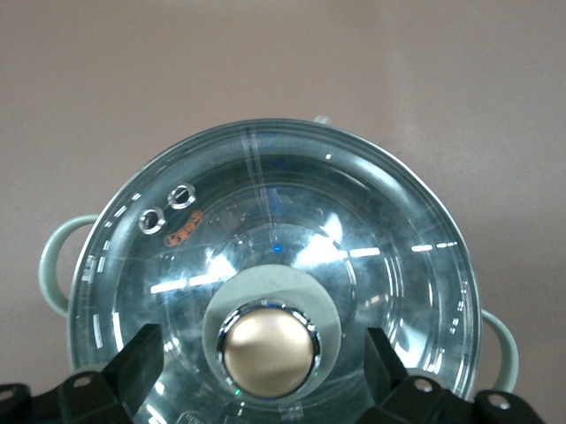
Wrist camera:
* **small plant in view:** 0
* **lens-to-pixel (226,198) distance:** 201 mm
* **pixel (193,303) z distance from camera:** 190 mm
